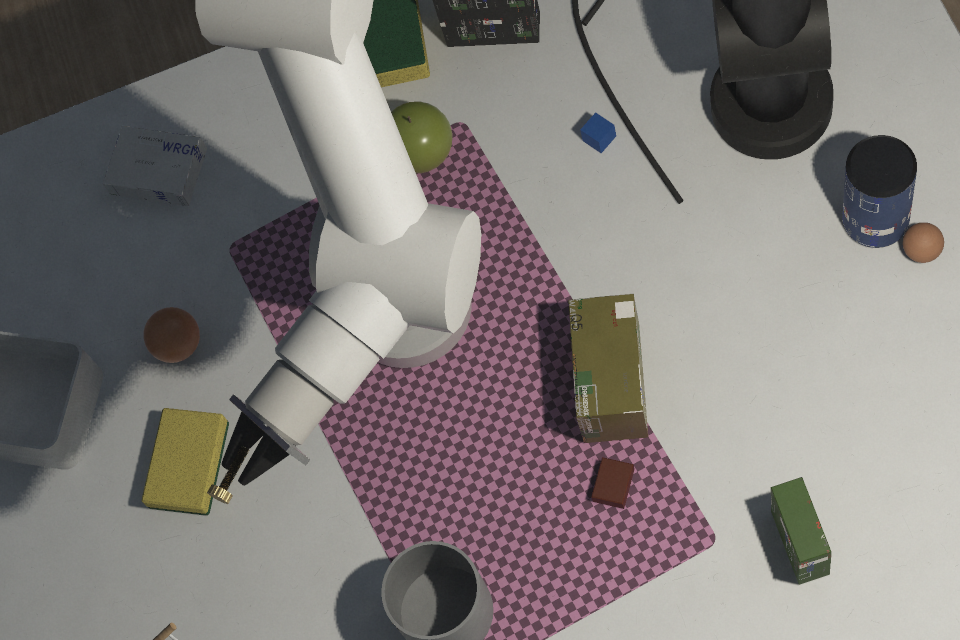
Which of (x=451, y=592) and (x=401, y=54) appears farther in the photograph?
(x=401, y=54)

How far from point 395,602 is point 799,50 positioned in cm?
64.2

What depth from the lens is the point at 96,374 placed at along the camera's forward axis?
193.0 cm

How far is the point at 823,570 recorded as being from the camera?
173.7 centimetres

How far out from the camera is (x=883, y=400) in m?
1.816

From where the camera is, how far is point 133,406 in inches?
76.02

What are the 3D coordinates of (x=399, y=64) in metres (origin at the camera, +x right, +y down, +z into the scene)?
(-0.085, -0.270, 1.997)

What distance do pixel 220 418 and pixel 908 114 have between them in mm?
762

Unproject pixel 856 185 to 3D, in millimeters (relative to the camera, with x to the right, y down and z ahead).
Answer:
(354, -126, 1775)

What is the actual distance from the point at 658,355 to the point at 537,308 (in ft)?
0.436

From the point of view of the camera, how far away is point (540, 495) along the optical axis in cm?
183.0

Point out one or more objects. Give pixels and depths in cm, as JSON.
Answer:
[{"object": "block", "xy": [613, 483], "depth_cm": 180.6}]

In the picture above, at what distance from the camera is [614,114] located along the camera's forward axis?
6.485ft

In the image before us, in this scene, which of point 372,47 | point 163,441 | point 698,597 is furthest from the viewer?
point 372,47

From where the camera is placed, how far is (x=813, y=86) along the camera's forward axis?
6.285 feet

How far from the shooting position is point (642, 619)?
5.806ft

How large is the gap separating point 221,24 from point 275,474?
60.3cm

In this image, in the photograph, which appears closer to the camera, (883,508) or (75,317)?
(883,508)
